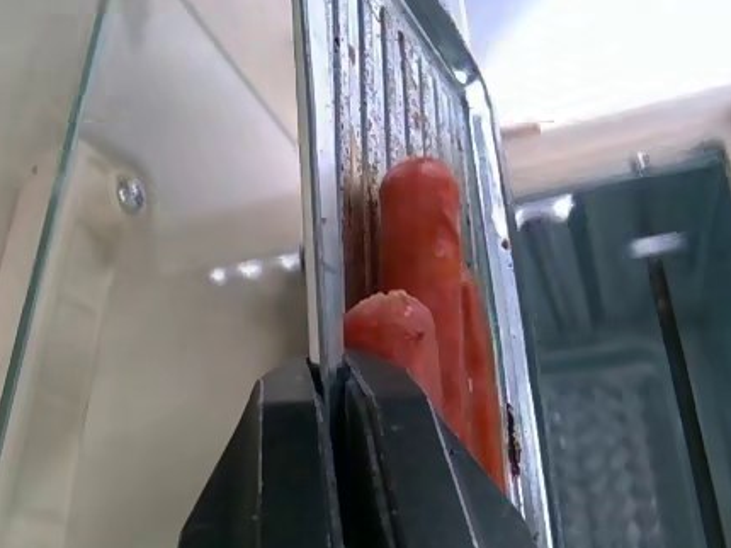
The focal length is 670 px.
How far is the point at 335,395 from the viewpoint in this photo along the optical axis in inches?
3.47

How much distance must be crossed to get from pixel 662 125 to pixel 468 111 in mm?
85

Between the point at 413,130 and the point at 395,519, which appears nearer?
the point at 395,519

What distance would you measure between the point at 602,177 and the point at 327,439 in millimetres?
235

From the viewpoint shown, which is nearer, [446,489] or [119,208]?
[446,489]

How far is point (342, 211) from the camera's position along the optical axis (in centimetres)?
12.2

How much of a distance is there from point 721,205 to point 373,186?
0.617 feet

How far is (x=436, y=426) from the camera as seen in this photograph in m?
0.07

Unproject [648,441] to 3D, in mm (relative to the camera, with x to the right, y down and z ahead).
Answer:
(141, 85, 349)

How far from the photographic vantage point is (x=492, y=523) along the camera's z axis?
0.06 m

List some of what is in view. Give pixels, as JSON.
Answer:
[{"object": "flat glass door", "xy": [75, 331]}]

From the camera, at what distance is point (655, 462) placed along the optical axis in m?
0.34

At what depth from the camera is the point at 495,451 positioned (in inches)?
6.25

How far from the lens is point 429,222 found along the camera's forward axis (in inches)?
5.45

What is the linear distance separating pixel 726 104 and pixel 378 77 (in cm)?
16.0

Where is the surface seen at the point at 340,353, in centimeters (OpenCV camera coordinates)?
(-0.4, 1.1, 9.6)

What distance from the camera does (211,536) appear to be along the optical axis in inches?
2.45
